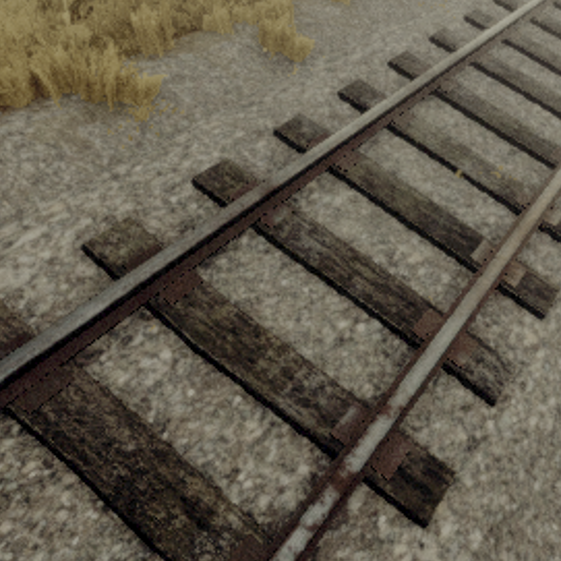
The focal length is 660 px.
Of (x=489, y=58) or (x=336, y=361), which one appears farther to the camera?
(x=489, y=58)

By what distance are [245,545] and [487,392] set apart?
183cm

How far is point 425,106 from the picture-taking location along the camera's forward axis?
6.28m

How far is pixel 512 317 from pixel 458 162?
1.64 metres

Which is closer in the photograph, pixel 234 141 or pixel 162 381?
pixel 162 381

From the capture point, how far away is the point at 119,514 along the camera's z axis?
306 cm

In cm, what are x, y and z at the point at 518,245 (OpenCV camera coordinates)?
(176, -27, 485)

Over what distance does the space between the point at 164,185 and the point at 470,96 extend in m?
3.53

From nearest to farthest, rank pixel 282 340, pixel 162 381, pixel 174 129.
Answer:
pixel 162 381 < pixel 282 340 < pixel 174 129

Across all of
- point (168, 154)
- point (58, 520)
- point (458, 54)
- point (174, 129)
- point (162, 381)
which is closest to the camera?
point (58, 520)

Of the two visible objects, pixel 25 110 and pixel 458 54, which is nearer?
pixel 25 110

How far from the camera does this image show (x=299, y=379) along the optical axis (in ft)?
12.4

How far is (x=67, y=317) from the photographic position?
341 centimetres

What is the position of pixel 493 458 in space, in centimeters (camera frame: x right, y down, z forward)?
(124, 103, 385)

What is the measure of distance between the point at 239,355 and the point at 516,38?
6.04 metres

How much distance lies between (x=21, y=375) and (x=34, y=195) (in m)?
1.56

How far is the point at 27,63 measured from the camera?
531 cm

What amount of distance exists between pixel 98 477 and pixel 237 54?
4386mm

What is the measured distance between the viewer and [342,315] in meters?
4.25

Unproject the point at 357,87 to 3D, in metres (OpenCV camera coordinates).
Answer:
(0.71, -1.78, 6.03)

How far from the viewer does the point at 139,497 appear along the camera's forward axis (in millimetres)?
3107

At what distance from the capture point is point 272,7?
22.5 ft

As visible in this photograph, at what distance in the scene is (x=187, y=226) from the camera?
4394 mm
